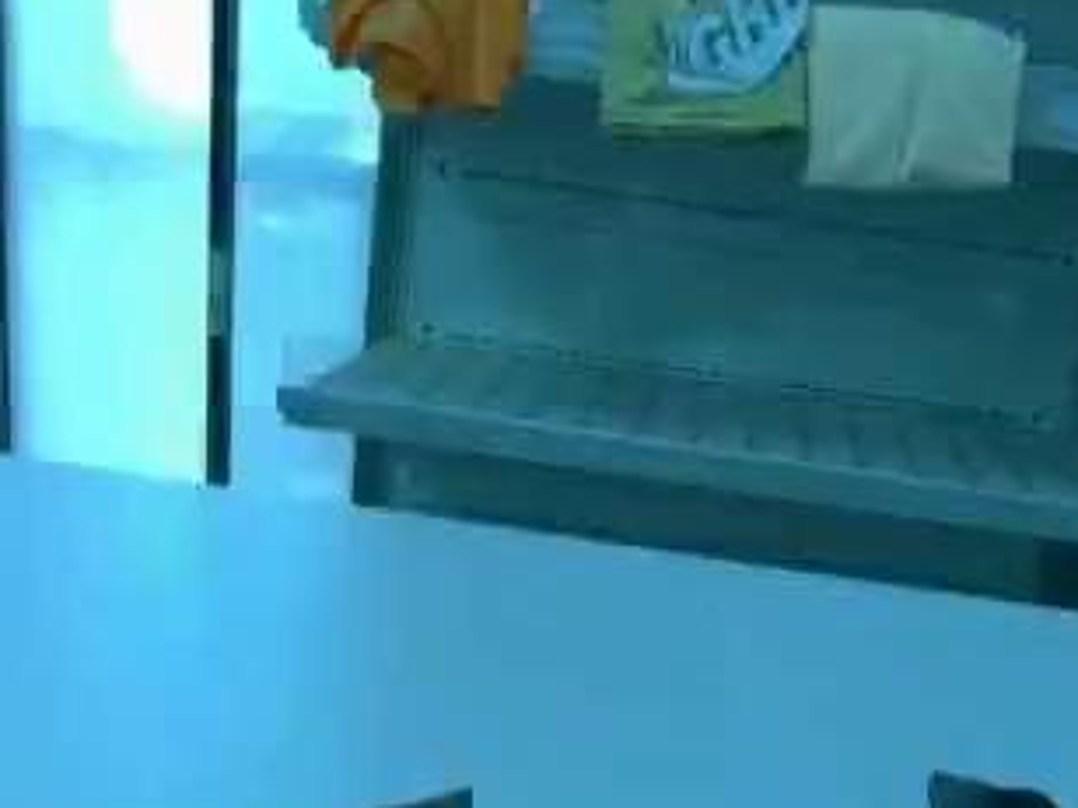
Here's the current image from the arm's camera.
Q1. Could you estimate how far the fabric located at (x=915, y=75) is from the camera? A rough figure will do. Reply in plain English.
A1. From the lens, the fabric located at (x=915, y=75) is about 41 in away.

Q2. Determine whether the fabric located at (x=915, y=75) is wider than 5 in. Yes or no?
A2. Yes

